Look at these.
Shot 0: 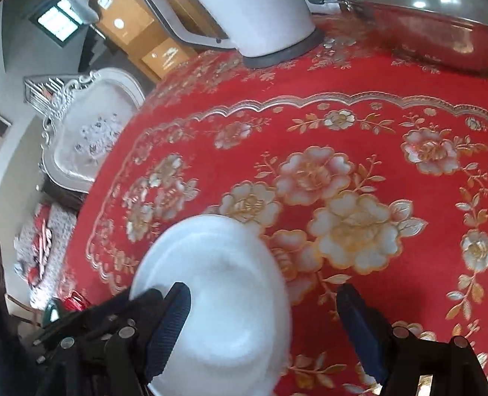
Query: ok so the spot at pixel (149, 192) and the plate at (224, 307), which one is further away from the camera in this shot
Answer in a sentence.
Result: I'd go with the spot at pixel (149, 192).
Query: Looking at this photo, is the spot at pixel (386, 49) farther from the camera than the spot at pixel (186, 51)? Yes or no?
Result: no
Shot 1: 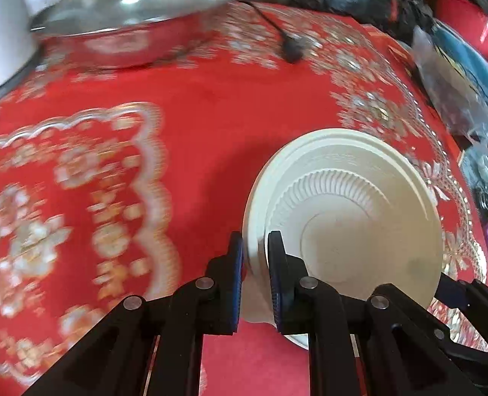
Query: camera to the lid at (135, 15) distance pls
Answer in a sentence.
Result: It's roughly 24.3 cm from the lens.
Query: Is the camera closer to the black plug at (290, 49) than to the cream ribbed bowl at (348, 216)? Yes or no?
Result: no
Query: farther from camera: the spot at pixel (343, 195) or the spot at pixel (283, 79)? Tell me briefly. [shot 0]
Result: the spot at pixel (283, 79)
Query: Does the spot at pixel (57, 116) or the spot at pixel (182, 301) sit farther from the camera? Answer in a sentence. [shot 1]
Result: The farther one is the spot at pixel (57, 116).
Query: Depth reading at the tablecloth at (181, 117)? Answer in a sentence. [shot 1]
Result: The depth is 21.0 cm.
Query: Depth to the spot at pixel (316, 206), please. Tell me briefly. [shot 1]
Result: About 16.3 cm from the camera.
